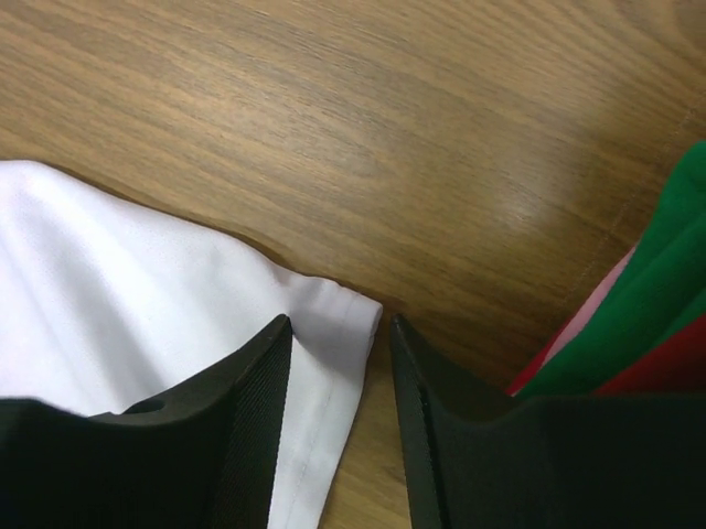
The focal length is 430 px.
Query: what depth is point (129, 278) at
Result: The camera is 18.1 cm from point (129, 278).
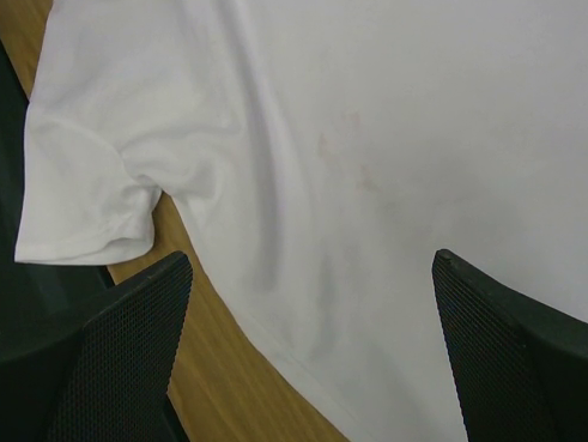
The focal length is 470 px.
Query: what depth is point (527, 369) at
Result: The camera is 8.0 cm from point (527, 369).
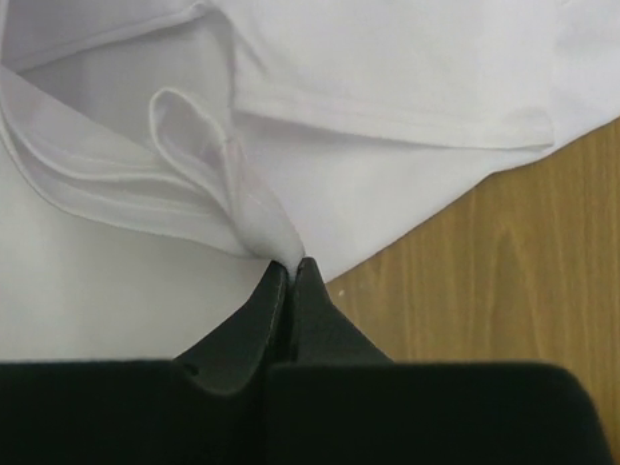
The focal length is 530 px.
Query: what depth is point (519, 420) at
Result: The camera is 3.3 cm from point (519, 420).
